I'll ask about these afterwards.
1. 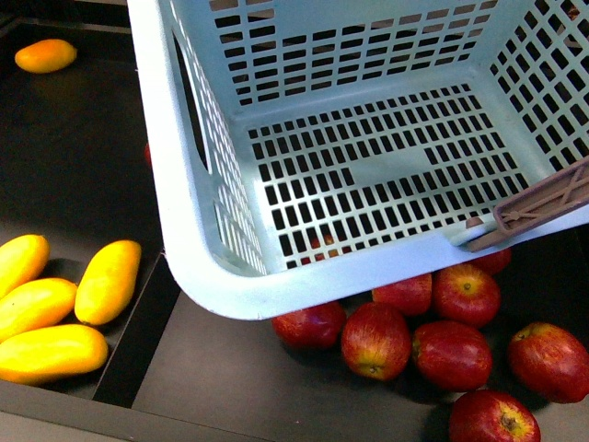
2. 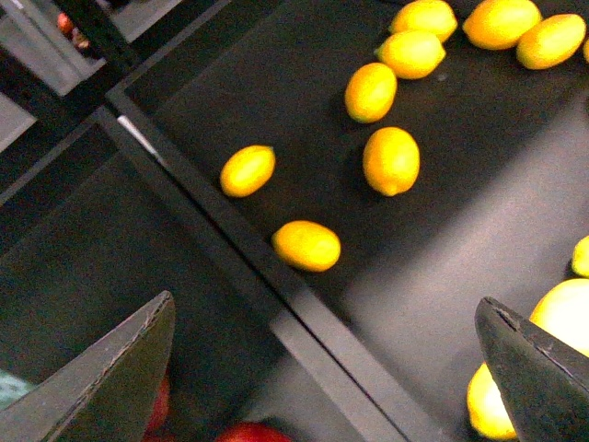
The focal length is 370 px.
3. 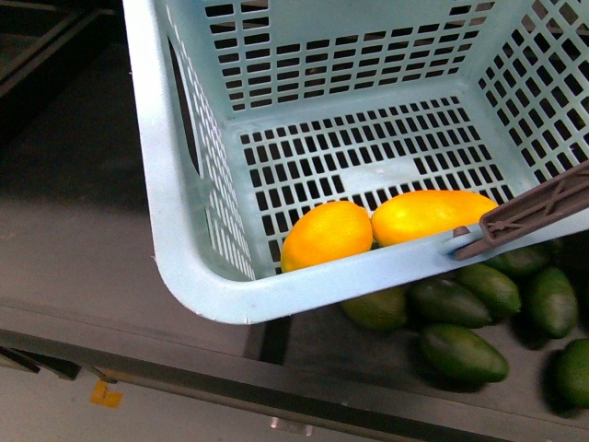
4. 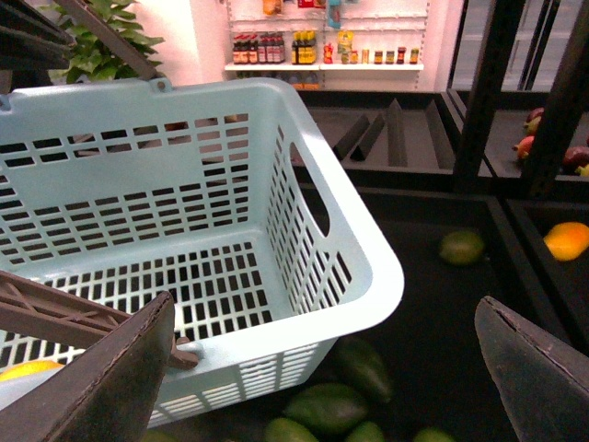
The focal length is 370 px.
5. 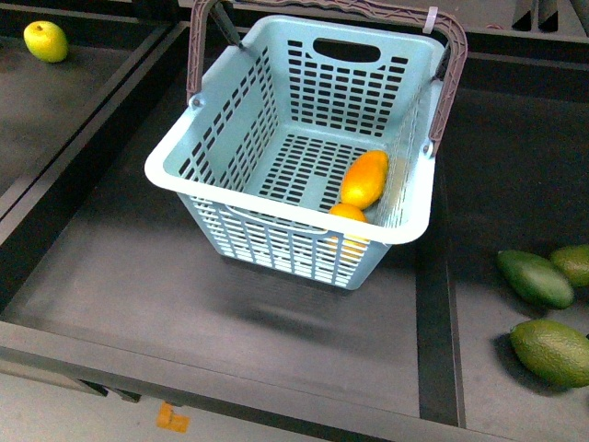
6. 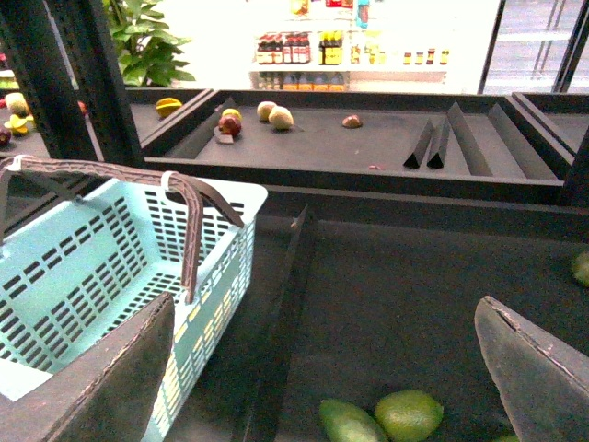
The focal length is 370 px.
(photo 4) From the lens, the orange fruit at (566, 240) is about 27.5 inches away.
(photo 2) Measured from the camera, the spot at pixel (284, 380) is 15.4 inches away.
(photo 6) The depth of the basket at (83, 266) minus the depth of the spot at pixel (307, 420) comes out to 3.5 inches.
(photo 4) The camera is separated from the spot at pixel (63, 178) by 14.3 inches.
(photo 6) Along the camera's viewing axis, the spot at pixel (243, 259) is 21.8 inches out.
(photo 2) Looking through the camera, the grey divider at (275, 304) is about 14.8 inches away.
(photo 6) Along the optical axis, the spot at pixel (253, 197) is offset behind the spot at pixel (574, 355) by 18.7 inches.
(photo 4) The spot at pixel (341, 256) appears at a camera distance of 10.8 inches.
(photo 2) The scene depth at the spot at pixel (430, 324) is 14.9 inches.
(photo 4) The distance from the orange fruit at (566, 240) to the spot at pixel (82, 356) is 33.2 inches.
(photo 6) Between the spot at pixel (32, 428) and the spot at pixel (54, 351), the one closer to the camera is the spot at pixel (32, 428).
